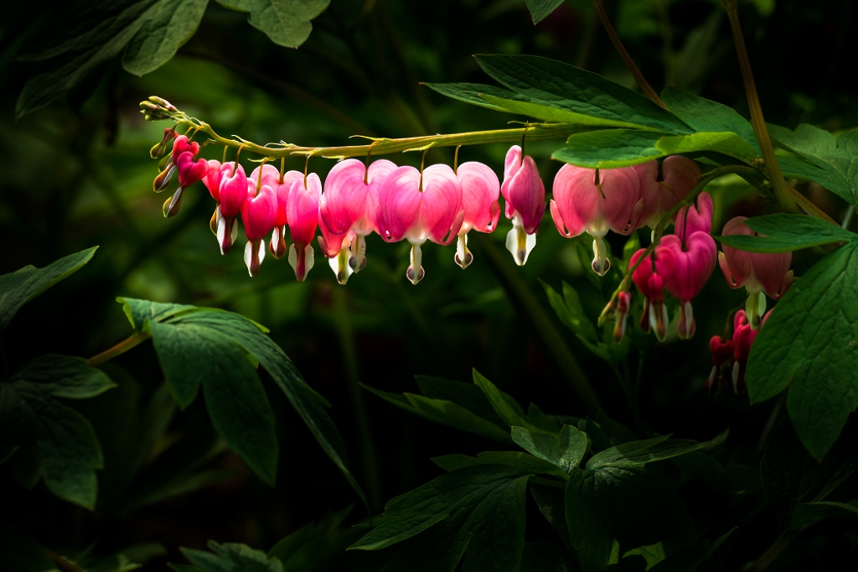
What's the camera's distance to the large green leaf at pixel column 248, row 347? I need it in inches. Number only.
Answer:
8.4
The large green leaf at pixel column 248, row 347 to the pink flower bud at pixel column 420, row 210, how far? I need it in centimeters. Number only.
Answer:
5.5
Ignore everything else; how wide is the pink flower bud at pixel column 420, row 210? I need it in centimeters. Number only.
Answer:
2.2
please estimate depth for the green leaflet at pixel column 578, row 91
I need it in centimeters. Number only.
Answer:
21.2
